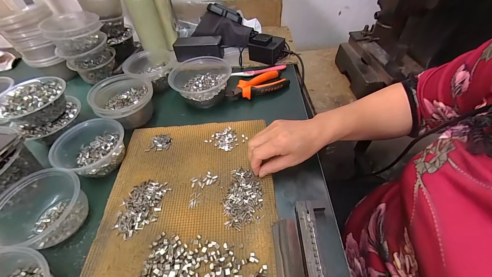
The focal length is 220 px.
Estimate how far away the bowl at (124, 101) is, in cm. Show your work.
Opposite edges: (87, 101), (152, 101)
Physical size across the view ≈ 13.4 cm
Size in pixels = 152 − 87 = 65 px
Distance from the camera = focal length × physical size ÷ size in pixels = 220 × 13.4 ÷ 65 = 45.4 cm
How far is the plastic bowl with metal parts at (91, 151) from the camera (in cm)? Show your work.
Opposite edges: (49, 151), (126, 151)
Physical size across the view ≈ 13.7 cm
Size in pixels = 126 − 49 = 77 px
Distance from the camera = focal length × physical size ÷ size in pixels = 220 × 13.7 ÷ 77 = 39.1 cm
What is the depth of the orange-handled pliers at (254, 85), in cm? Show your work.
Opposite edges: (225, 95), (285, 78)
Physical size across the view ≈ 14.8 cm
Size in pixels = √((285 − 225)² + (95 − 78)²) = 62 px
Distance from the camera = focal length × physical size ÷ size in pixels = 220 × 14.8 ÷ 62 = 52.5 cm
